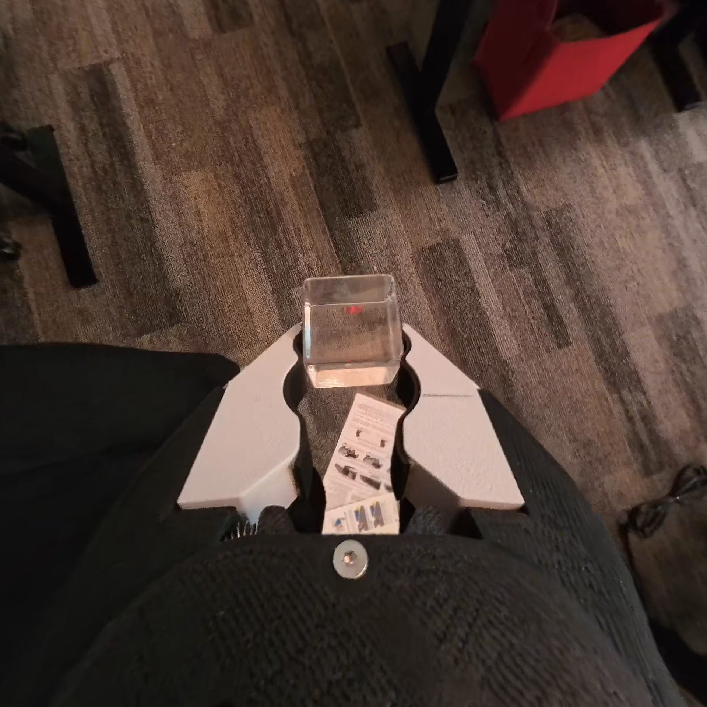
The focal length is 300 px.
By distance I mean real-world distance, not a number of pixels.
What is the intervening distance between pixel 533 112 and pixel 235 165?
1142 mm

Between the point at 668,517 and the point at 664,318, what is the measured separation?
697 mm

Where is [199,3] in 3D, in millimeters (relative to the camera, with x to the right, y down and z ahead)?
(-575, -1304, 1104)

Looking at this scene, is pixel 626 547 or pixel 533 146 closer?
pixel 626 547

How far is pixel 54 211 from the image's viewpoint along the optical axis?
0.951 metres

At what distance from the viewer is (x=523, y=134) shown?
3.696 ft

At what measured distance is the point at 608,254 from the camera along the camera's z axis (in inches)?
43.24

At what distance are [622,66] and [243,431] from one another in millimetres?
1940

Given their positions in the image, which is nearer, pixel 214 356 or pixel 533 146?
pixel 214 356

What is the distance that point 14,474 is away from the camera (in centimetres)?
19.5

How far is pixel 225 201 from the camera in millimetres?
1038

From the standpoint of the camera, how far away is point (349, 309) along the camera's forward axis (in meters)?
0.117

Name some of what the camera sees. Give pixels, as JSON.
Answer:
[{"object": "clear cube", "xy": [350, 329]}]

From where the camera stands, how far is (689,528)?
3.332 feet

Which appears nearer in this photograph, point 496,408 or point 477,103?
point 496,408

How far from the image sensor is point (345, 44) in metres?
1.123

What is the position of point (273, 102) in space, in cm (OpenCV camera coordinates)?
(-29.4, -91.6, 108.4)

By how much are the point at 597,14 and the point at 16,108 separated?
6.680ft
